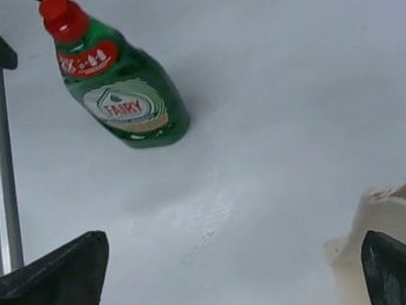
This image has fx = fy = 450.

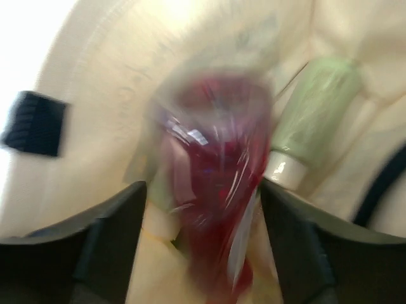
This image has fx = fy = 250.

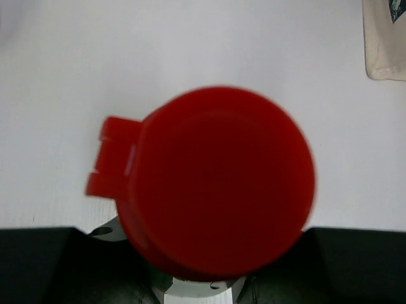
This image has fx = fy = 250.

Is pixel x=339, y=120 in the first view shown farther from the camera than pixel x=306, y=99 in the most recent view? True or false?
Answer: true
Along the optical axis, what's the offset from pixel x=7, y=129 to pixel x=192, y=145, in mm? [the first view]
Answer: -75
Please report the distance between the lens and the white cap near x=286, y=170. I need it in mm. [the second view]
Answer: 294
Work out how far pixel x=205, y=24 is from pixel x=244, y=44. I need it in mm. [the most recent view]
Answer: 46
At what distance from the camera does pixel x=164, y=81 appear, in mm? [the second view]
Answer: 215
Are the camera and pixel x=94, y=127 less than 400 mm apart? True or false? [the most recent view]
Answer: true
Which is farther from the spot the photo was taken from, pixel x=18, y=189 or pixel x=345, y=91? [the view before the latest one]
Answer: pixel x=345, y=91
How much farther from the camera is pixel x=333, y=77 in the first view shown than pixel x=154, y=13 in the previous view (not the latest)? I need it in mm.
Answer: 285
